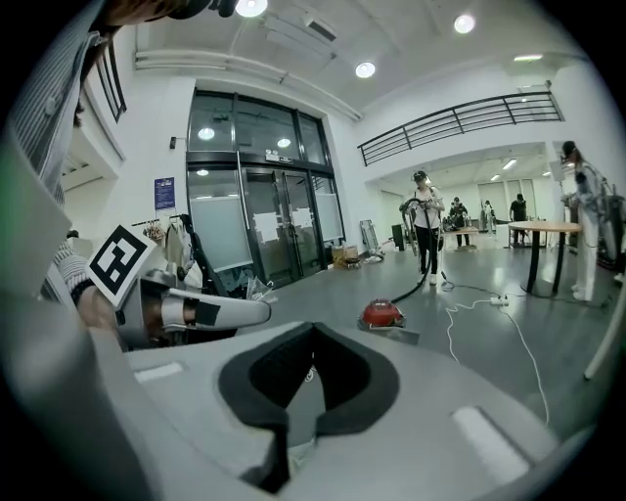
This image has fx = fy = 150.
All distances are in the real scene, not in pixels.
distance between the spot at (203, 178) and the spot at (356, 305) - 308 cm
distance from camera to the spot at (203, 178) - 204 cm
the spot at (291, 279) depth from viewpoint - 301 cm
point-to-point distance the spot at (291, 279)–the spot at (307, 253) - 67 cm
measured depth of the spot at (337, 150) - 371 cm
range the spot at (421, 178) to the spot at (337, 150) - 289 cm
